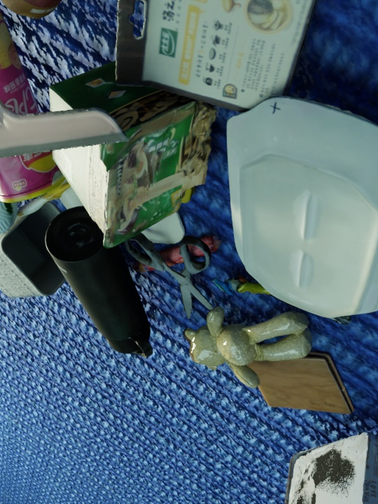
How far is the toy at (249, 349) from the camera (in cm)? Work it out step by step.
Edges: (184, 336), (312, 345)
True size parallel to the image plane ≈ 14.1 cm
Apparent size = √((312 − 184)² + (345 − 336)²) = 128 px
Focal length ≈ 640 px
Distance from the camera = focal length × true size / apparent size = 640 × 14.1 / 128 = 70.5 cm
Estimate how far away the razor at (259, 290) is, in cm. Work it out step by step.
Edges: (213, 280), (350, 318)
True size parallel to the image plane ≈ 14.4 cm
Apparent size = √((350 − 213)² + (318 − 280)²) = 142 px
Distance from the camera = focal length × true size / apparent size = 640 × 14.4 / 142 = 64.9 cm
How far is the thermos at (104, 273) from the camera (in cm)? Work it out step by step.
Edges: (61, 213), (150, 355)
True size parallel to the image plane ≈ 19.2 cm
Apparent size = √((150 − 61)² + (355 − 213)²) = 168 px
Distance from the camera = focal length × true size / apparent size = 640 × 19.2 / 168 = 73.1 cm
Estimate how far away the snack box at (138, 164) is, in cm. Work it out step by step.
Edges: (111, 63), (111, 247)
True size parallel to the image plane ≈ 15.3 cm
Apparent size = 247 − 63 = 184 px
Distance from the camera = focal length × true size / apparent size = 640 × 15.3 / 184 = 53.2 cm
